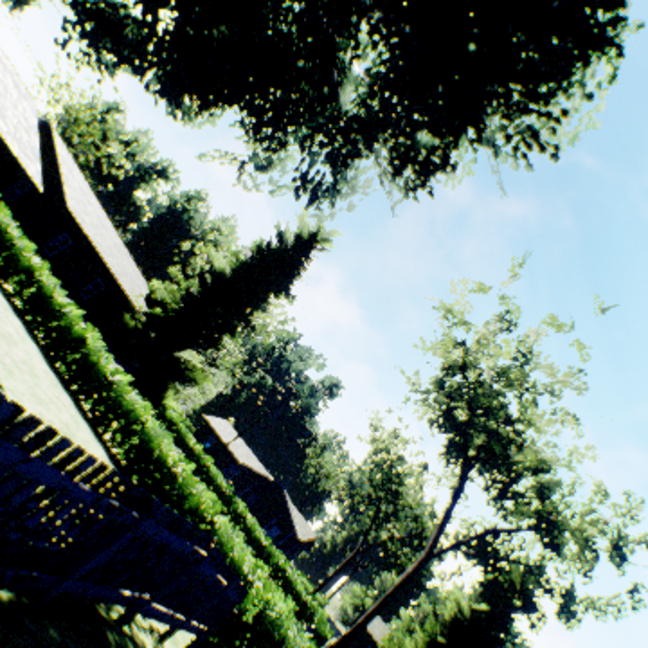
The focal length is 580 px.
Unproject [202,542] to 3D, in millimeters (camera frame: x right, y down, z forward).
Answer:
(-1460, 2629, 6716)

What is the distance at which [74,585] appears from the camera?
4.90 metres

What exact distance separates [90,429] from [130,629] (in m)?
12.6

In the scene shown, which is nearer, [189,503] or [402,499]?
[189,503]

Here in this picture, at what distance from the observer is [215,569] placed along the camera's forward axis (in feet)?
26.2

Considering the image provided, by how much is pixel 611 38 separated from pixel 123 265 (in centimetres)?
3410

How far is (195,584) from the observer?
7838 millimetres

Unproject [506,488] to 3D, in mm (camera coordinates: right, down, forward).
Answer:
(8229, 7507, 26154)

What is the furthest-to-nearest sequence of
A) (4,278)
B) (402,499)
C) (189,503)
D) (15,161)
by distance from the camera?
(402,499), (4,278), (15,161), (189,503)

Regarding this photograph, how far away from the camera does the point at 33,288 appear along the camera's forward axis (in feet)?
80.1

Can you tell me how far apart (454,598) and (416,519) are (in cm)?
2169

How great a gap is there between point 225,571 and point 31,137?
71.3 feet

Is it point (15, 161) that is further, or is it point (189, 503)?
point (15, 161)

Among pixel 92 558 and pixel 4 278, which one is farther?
pixel 4 278

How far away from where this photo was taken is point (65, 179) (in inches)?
1296

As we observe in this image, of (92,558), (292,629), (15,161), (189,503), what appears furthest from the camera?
(15,161)

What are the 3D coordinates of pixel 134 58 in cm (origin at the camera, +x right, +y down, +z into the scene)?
(-679, -940, 2068)

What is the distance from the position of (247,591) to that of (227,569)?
2751 mm

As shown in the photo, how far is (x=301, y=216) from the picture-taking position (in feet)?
146

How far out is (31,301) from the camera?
23190 mm

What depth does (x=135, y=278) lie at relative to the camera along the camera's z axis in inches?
1773

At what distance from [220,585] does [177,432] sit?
3964 centimetres

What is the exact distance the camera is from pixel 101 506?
4.20m
